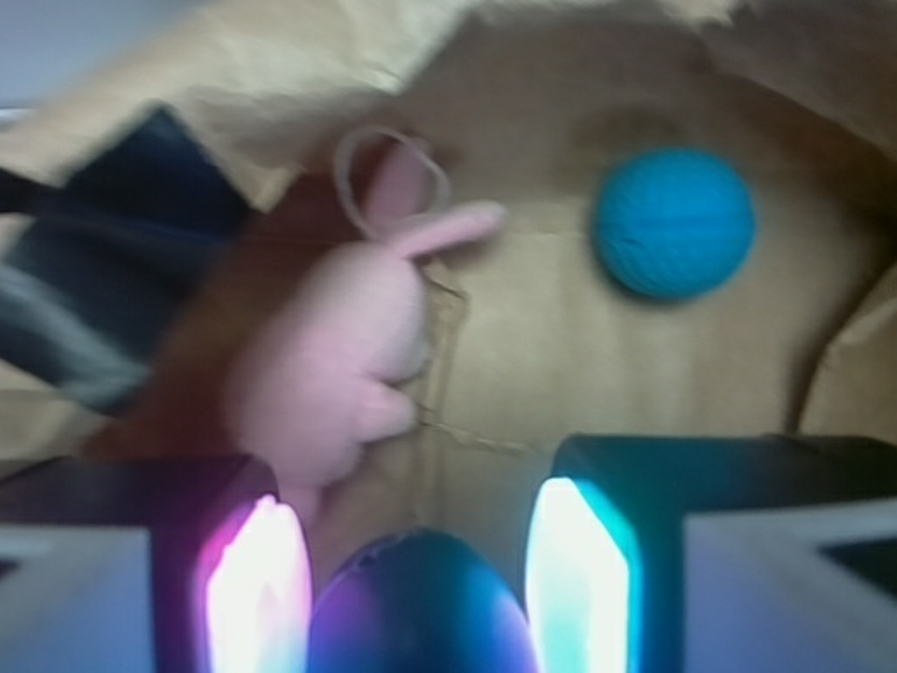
greater camera distance (the brown paper at (736, 9), the teal-blue ball at (673, 214))	The teal-blue ball
the teal-blue ball at (673, 214) est. width	3.8 centimetres
